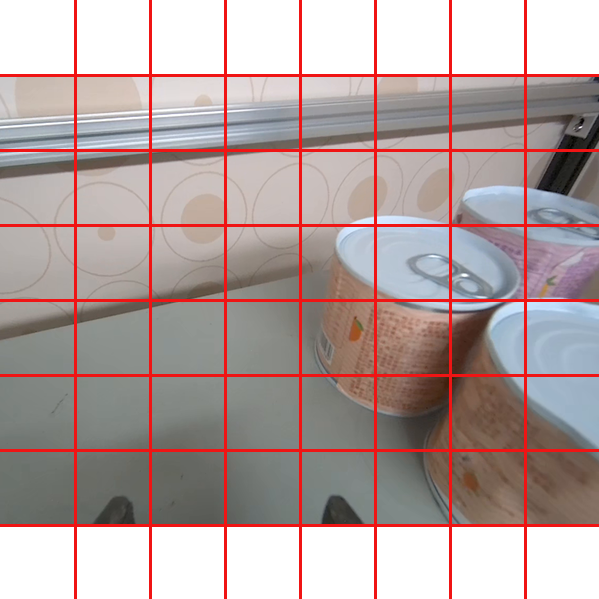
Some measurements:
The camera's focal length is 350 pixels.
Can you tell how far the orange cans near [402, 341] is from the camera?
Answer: 6.2 in
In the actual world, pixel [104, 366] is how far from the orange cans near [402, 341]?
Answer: 5.8 in
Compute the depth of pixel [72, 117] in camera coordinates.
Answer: 10.7 in
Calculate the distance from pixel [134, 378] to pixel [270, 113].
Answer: 10.9 in
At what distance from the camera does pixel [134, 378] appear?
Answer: 6.6 in
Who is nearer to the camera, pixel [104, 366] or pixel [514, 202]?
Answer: pixel [104, 366]
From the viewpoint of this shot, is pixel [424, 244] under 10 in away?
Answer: yes
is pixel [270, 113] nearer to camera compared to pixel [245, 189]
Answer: yes
